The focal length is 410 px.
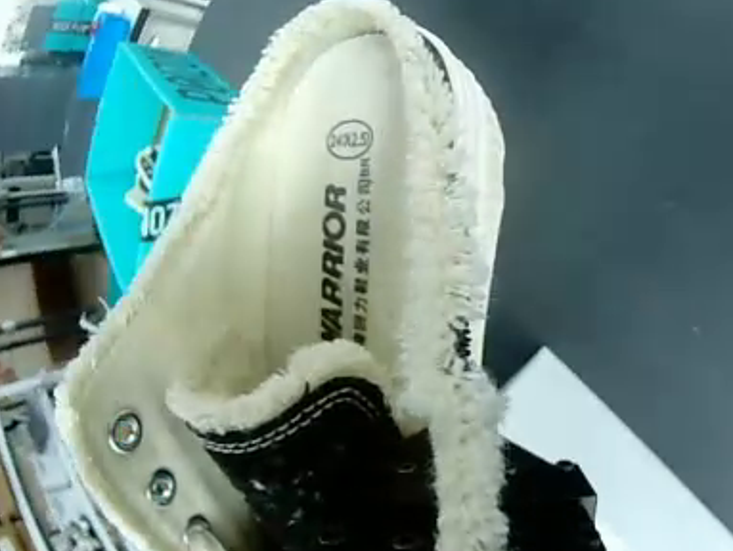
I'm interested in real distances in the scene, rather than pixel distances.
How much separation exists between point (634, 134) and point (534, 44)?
0.391 ft

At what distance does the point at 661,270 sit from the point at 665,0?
0.780 ft

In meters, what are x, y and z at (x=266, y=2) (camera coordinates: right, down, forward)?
(-0.176, -0.410, 0.506)

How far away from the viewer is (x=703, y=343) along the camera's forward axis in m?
0.232

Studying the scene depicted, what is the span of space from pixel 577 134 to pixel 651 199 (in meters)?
0.081

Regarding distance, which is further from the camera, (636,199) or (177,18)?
(177,18)

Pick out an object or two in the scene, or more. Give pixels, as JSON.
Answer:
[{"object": "shoe", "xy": [339, 312]}]

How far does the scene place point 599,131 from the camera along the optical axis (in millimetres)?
268

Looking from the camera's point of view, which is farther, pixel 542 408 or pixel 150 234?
pixel 150 234

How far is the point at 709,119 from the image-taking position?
209 millimetres

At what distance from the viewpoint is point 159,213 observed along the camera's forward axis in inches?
17.10

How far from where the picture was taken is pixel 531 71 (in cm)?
29.6

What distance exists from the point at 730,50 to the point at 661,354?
266 mm

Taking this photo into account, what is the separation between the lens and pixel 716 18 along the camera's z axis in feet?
0.604

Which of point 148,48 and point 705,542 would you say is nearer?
point 705,542

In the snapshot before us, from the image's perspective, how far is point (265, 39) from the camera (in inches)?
19.99

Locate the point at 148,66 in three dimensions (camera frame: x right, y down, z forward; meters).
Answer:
(-0.333, -0.294, 0.466)

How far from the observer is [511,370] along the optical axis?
13.41 inches
